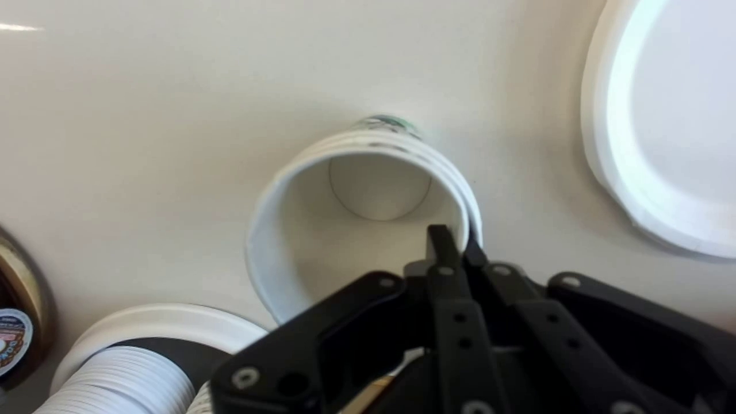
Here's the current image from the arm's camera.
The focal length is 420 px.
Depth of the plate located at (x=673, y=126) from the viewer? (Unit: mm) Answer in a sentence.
Measured from the camera, the plate located at (x=673, y=126) is 257 mm away.
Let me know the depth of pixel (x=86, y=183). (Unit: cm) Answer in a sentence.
The distance between the lens and pixel (x=86, y=183) is 29.8 cm.
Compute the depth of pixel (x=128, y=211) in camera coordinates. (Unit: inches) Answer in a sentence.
The camera is separated from pixel (x=128, y=211) by 12.0 in.
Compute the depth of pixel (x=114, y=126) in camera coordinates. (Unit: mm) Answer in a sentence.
From the lens, pixel (x=114, y=126) is about 281 mm away.
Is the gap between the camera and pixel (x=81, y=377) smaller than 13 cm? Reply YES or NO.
NO
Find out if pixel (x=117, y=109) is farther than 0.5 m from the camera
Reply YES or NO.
NO
